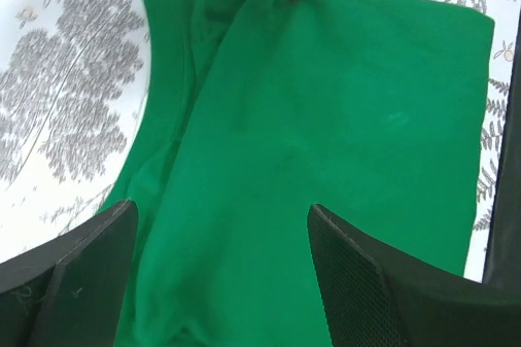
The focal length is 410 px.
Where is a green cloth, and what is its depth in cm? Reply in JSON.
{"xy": [339, 100], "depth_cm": 22.5}
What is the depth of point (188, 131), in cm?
22.0
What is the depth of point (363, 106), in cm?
22.6
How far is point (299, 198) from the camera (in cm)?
22.0
